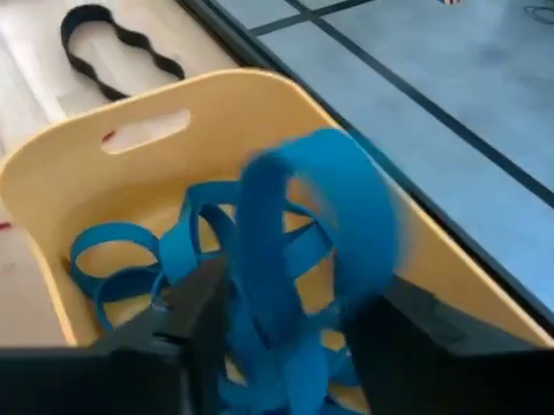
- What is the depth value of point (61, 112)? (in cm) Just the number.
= 26.5
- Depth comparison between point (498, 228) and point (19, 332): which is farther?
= point (498, 228)
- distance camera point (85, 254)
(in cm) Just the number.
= 18.4
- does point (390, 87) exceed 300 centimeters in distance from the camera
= No.
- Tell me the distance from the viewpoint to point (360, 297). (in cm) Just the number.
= 8.6
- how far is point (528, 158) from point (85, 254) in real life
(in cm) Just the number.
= 181.8
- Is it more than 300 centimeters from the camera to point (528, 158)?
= No.
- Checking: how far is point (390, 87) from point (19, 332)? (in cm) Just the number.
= 182.6
